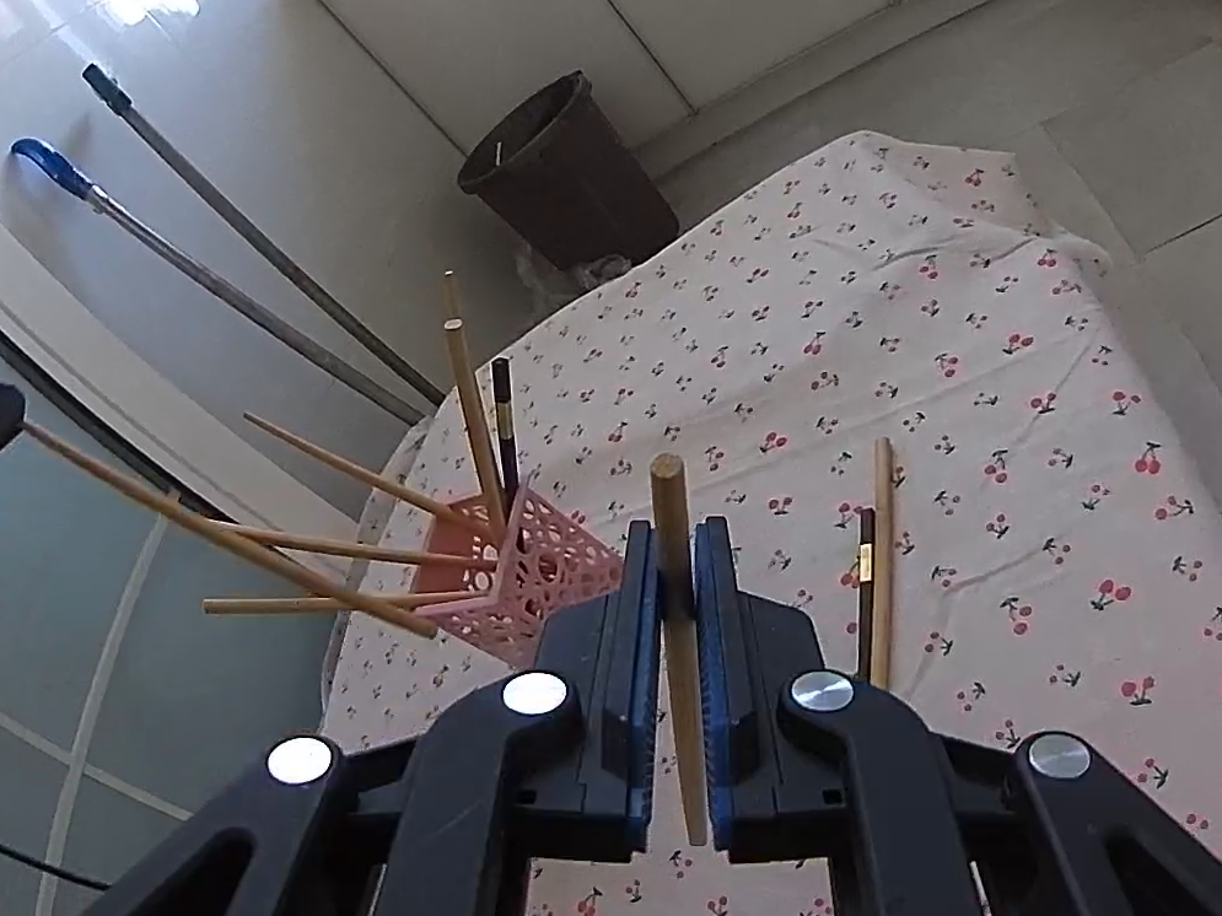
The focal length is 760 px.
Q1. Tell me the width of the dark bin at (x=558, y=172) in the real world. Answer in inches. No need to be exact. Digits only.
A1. 9

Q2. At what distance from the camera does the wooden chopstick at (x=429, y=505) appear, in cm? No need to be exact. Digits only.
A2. 41

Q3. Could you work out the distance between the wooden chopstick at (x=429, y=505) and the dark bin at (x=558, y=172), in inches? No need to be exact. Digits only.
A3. 30

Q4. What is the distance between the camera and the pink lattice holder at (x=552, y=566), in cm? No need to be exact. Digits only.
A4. 39

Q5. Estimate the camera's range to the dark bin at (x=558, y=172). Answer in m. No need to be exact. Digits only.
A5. 1.08

